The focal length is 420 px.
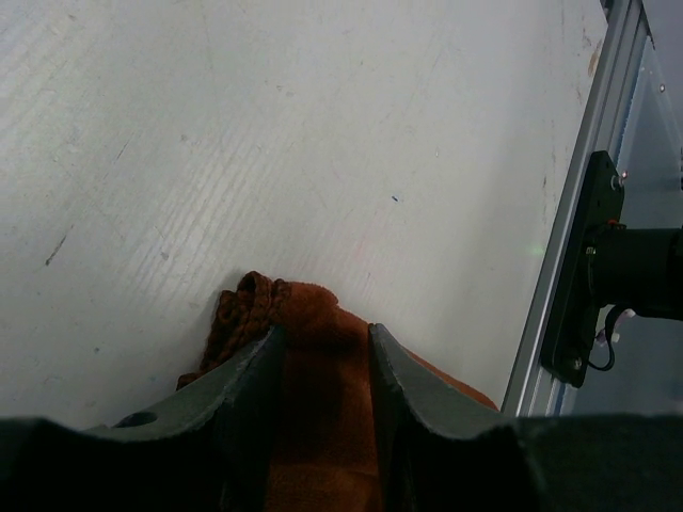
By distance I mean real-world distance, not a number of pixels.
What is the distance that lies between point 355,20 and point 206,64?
0.258 feet

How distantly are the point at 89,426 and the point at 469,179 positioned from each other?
0.218 meters

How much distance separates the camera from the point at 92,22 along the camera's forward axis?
12.0cm

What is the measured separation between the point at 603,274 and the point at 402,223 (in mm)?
210

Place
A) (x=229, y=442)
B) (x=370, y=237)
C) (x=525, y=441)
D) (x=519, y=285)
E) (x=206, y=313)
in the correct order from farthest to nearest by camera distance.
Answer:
(x=519, y=285) > (x=370, y=237) > (x=206, y=313) > (x=229, y=442) > (x=525, y=441)

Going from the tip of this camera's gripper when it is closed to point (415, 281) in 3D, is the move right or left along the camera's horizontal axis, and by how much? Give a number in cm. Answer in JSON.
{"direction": "right", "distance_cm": 4.4}

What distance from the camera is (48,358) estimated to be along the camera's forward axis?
116 mm

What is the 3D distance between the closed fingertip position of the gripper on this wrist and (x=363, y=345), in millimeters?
27

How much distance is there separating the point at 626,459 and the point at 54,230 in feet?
0.447

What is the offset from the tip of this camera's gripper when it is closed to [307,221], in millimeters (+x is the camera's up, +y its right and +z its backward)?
(40, -9, -25)

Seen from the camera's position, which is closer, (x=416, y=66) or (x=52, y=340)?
(x=52, y=340)

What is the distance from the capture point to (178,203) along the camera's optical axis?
0.454 ft

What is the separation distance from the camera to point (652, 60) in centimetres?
46.1

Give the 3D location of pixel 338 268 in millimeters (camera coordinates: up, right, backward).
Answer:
(-4, -4, -185)

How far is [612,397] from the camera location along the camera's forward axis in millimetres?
426

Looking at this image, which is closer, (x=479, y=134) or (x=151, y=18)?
(x=151, y=18)

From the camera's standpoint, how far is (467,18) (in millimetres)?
242

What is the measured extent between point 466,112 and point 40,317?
0.228 meters

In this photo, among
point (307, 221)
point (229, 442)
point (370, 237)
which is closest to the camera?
point (229, 442)

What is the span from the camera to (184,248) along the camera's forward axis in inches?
5.51

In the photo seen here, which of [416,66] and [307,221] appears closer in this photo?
[307,221]

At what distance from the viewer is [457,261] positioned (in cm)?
24.4

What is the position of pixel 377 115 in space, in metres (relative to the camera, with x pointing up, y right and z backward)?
(0.068, 0.014, -0.197)

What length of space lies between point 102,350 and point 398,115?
0.532ft

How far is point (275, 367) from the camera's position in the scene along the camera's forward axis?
0.419ft

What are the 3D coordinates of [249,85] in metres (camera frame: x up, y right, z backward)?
(0.064, -0.037, -0.153)

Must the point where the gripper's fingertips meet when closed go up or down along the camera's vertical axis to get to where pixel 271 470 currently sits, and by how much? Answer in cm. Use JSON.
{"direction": "down", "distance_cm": 5.5}
